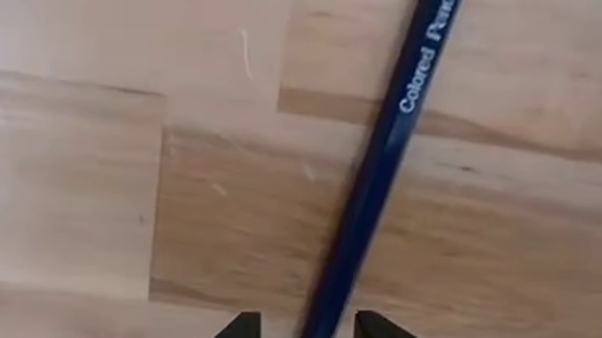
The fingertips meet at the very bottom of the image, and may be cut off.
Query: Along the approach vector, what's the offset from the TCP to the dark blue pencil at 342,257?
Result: 0.9 cm.
